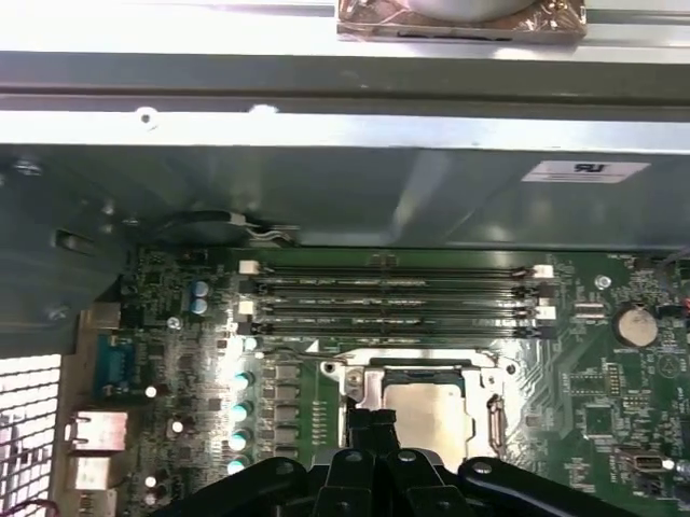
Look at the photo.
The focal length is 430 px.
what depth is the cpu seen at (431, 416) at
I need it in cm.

approximately 21.1 centimetres

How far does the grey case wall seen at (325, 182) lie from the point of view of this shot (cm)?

approximately 14.0 centimetres

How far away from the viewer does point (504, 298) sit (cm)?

approximately 22.5 centimetres

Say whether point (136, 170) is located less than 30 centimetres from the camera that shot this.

yes

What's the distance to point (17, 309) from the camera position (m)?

approximately 0.140 metres

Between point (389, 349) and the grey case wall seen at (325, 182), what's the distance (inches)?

approximately 4.4 inches

